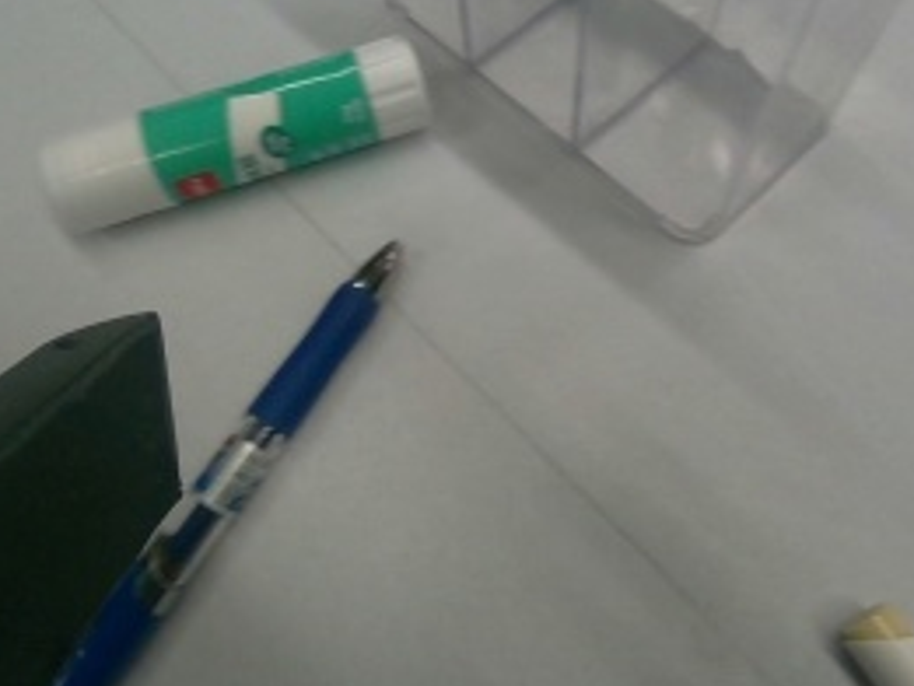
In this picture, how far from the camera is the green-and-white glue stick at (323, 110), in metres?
0.190 m

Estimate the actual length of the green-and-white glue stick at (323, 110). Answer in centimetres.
9.5 cm

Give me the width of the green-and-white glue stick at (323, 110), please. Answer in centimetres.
2.4 cm

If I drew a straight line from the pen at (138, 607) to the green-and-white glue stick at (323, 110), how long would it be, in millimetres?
120 mm

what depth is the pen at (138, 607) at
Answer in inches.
6.1 in

